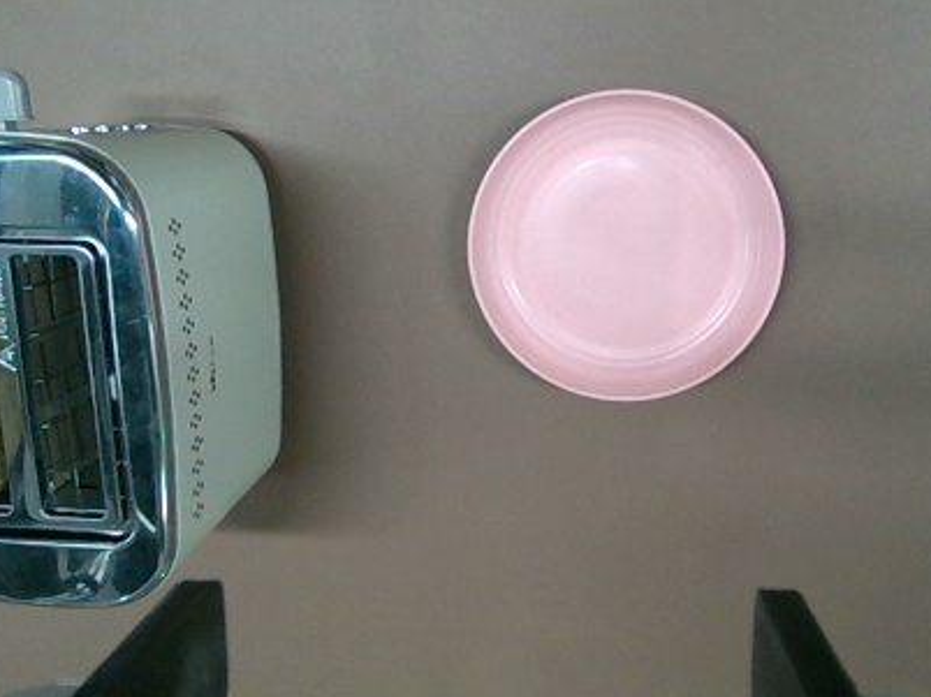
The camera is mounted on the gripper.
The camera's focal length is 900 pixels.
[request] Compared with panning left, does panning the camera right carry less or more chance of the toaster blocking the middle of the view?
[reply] less
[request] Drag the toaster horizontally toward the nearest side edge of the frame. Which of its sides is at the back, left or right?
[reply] right
